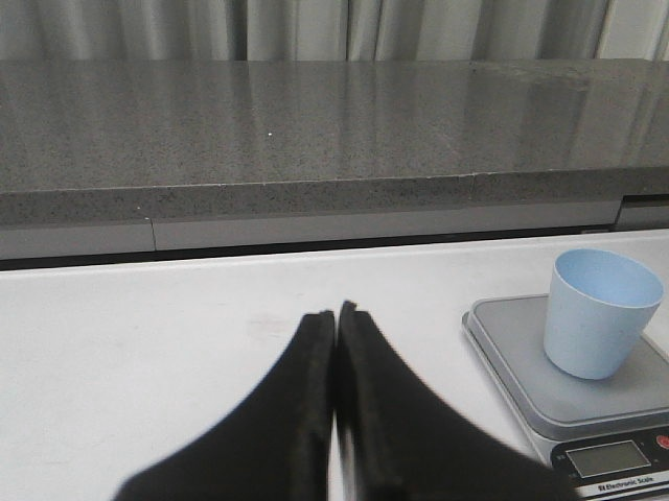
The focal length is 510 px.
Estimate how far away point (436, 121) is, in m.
0.767
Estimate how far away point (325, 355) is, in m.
0.100
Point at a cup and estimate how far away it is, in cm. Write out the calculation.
Position in the image: (591, 313)
Edges: (576, 376), (617, 254)
Apparent span = sqrt((617 - 576)**2 + (376 - 254)**2) = 129 px
Physical span ~ 10.0 cm
Depth = focal length * physical span / apparent span = 510 * 10.0 / 129 = 39.5 cm
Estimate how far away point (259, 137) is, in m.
0.688
